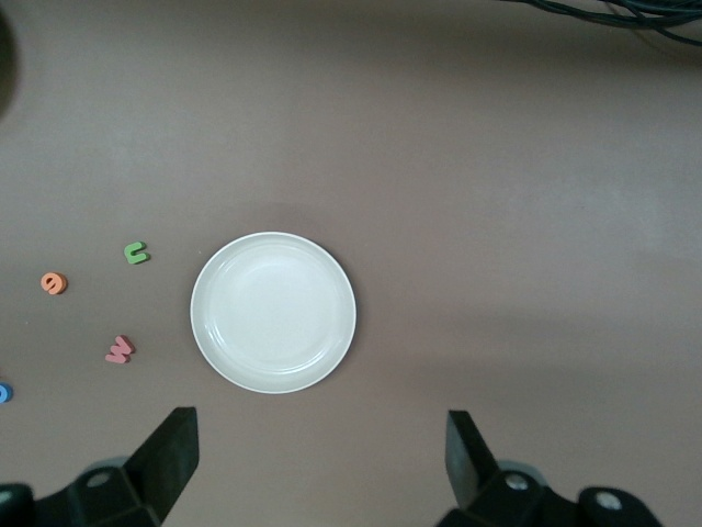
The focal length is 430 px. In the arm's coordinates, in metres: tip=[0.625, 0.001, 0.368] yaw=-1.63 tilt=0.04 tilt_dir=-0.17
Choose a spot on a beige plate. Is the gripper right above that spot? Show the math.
Beige plate: pixel (273, 312)
Spot straight below the gripper: (341, 292)
Offset right in the picture ≈ -0.085 m
Offset up in the picture ≈ -0.026 m
Picture right, in the arm's axes = (cos(yaw), sin(yaw)) = (cos(-1.63), sin(-1.63)) = (-0.059, -0.998)
Picture up, in the arm's axes = (-sin(yaw), cos(yaw)) = (0.998, -0.059)
Move = offset right * picture right + offset up * picture up = -0.085 * (-0.059, -0.998) + (-0.026) * (0.998, -0.059) = (-0.021, 0.086) m
New position = tip + move = (0.625, 0.001) + (-0.021, 0.086) = (0.604, 0.087) m
Length of the move = sqrt((-0.021)^2 + 0.086^2) = 0.089 m
Lined up (within 0.02 m)? 0.089 >= 0.02, so no
